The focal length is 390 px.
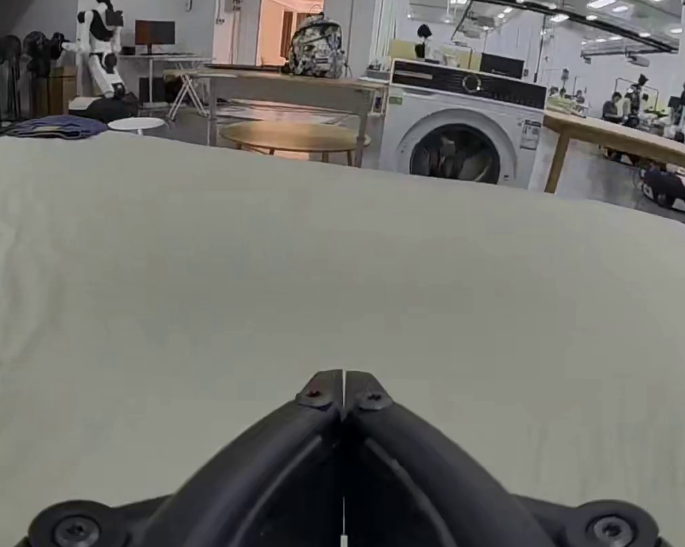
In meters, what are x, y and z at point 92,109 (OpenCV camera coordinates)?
(-2.394, -1.454, 2.934)

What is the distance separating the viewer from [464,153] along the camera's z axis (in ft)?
4.578

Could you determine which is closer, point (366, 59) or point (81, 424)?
point (81, 424)

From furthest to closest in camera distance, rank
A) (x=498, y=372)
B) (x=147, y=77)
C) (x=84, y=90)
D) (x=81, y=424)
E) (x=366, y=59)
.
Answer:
(x=366, y=59) > (x=147, y=77) > (x=84, y=90) > (x=498, y=372) > (x=81, y=424)

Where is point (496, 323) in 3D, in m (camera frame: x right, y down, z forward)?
(0.175, 0.061, 0.420)

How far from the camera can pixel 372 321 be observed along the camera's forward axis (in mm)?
408

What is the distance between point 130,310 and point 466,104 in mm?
1263

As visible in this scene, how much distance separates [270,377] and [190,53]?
646.4cm

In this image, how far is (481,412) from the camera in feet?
1.016

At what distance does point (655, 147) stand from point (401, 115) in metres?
1.043

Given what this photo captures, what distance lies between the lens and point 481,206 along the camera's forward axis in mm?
755

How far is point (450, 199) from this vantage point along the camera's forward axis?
2.534 feet

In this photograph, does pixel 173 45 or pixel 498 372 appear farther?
pixel 173 45

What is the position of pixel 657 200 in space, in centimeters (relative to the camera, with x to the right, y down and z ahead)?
(331.2, -60.6, 313.5)

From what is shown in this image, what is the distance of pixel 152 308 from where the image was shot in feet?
1.226

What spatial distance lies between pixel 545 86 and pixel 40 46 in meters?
4.988

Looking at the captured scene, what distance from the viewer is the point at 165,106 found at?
15.386ft

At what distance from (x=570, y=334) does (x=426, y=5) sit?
8306 millimetres

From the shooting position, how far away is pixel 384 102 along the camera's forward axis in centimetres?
133.3

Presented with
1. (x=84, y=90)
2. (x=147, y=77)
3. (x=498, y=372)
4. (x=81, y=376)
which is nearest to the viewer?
(x=81, y=376)

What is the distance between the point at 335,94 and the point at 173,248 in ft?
3.887

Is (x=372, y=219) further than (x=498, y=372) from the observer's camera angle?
Yes

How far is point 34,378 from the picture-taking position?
262mm
